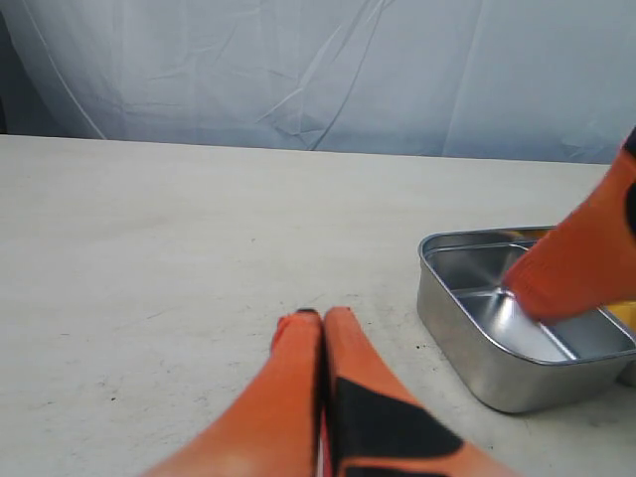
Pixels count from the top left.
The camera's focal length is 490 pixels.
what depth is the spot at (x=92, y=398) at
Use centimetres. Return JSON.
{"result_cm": 31.2}
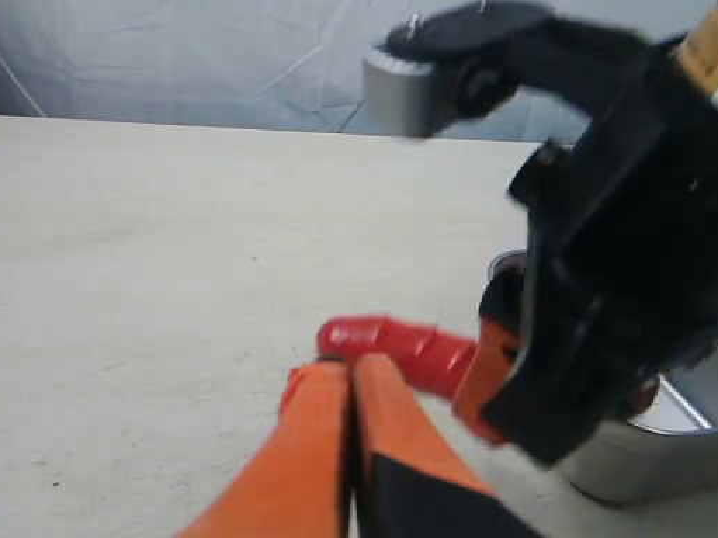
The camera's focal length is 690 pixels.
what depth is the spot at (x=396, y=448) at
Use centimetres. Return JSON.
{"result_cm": 8.7}
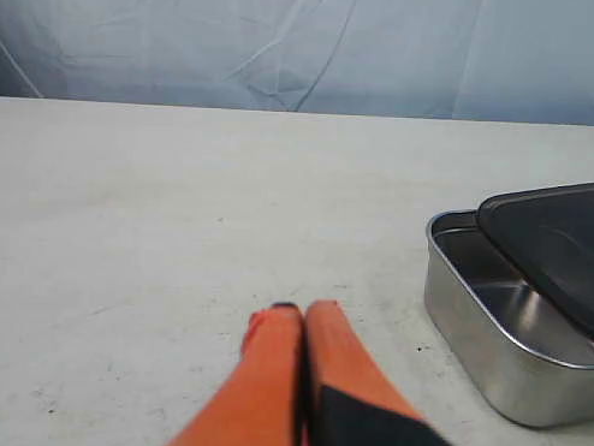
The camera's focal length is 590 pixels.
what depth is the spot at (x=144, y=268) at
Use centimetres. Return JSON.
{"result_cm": 42.6}
